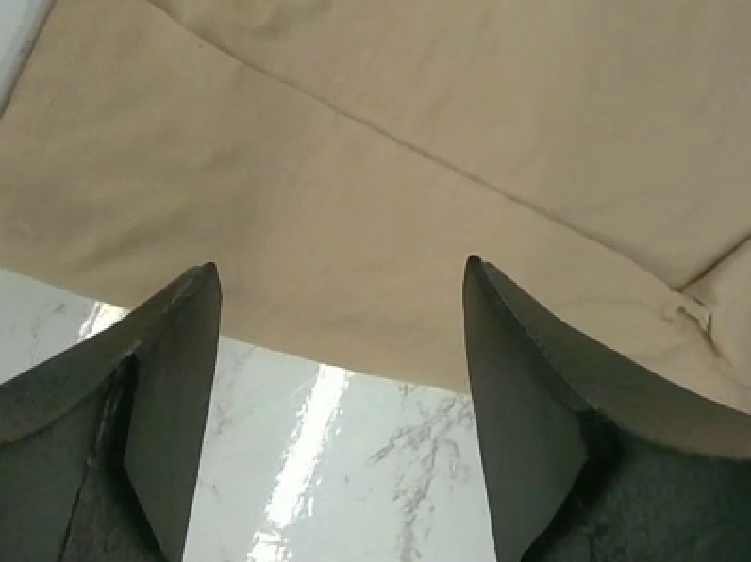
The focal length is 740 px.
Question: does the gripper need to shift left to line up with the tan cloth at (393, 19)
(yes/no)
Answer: no

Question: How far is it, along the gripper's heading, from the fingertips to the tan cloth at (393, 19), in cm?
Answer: around 20.7 centimetres

